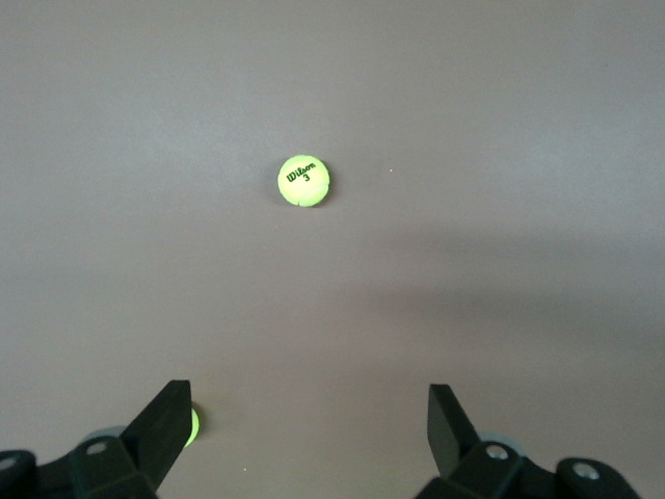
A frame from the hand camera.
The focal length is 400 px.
Quick one: in the hand's frame, is the yellow-green tennis ball at (303, 179) up or down from the tool line, and how far? -> Around 126 millimetres up, I think.
I need the approach-axis distance from the fingertips to the yellow-green tennis ball at (303, 179). -> 365 millimetres in the pointing direction.
